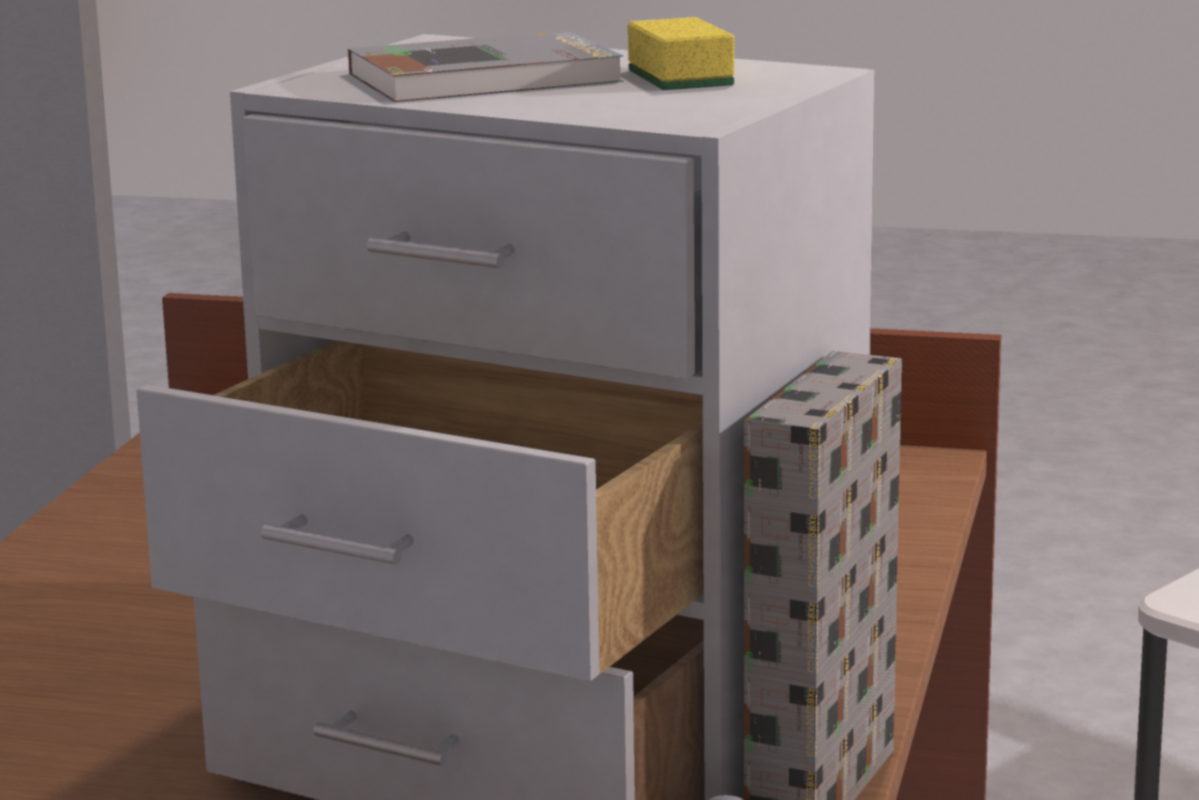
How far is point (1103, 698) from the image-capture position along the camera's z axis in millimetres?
3669

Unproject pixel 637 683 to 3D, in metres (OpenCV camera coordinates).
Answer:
(0.031, 0.231, 2.033)

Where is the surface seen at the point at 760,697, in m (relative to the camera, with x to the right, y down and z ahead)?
(0.115, 0.213, 1.790)

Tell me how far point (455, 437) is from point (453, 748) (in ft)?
0.851

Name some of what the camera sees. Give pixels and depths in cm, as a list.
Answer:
- box [821,580]: 175.2 cm

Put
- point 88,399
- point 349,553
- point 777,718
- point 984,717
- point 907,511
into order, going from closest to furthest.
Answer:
point 349,553, point 777,718, point 907,511, point 984,717, point 88,399

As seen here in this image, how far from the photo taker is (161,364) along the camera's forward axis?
5.336m

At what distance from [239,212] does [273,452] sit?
9.46 inches

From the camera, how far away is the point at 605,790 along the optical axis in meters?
1.735

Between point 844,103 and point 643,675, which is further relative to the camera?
point 643,675

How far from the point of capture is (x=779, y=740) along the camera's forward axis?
1794 millimetres

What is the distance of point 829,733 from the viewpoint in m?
1.808

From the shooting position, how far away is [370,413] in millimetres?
2027

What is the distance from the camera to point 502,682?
1752mm

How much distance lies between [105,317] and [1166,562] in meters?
1.982

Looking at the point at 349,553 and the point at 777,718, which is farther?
the point at 777,718

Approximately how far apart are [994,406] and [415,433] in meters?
1.085

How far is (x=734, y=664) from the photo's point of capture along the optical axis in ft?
5.953
